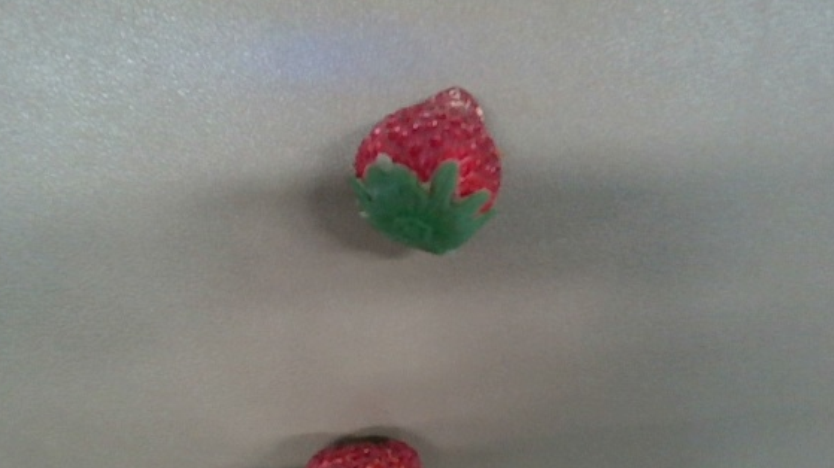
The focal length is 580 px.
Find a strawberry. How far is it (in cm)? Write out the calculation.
Location: (427, 179)
Opposite edges: (360, 208), (496, 149)
Span in the image = √((496 - 360)² + (208 - 149)²) = 148 px
Actual span ≈ 3.2 cm
Depth = focal length · actual span / span in the image = 580 · 3.2 / 148 = 12.5 cm
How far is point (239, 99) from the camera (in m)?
0.135
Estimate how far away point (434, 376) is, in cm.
15.7
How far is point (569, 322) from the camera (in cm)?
15.5
